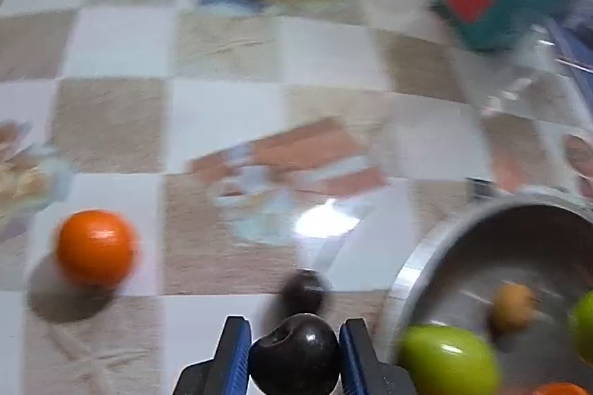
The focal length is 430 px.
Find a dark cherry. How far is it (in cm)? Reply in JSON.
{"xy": [304, 291], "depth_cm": 17.6}
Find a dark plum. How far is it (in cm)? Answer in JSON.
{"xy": [293, 364], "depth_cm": 11.1}
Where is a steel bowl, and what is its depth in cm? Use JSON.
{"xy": [421, 263], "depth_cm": 18.2}
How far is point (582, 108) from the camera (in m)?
0.32
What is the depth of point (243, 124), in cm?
22.8
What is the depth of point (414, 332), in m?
0.18
